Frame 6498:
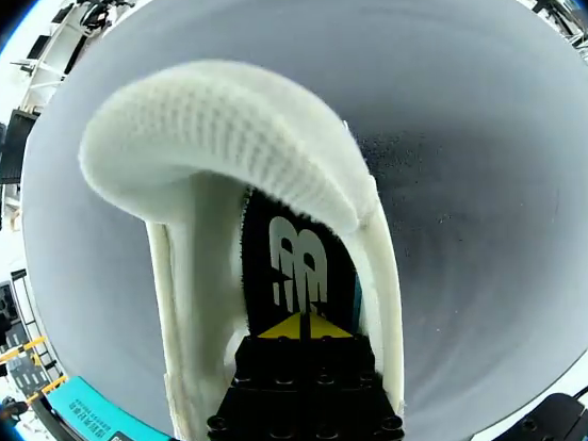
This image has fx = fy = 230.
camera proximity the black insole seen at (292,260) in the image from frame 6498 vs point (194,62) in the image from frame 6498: the black insole seen at (292,260) in the image from frame 6498
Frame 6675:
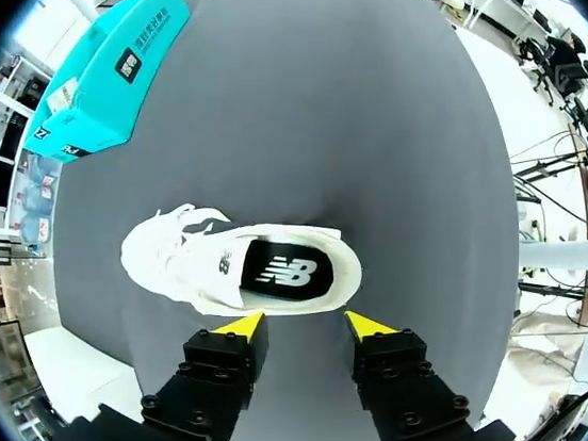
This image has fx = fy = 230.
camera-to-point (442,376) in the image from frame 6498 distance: 12 cm
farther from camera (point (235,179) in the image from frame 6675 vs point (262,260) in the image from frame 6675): point (235,179) in the image from frame 6675
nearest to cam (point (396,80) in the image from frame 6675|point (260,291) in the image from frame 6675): point (260,291) in the image from frame 6675
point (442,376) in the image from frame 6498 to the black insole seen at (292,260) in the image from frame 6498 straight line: 17 cm
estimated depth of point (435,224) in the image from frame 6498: 12 cm
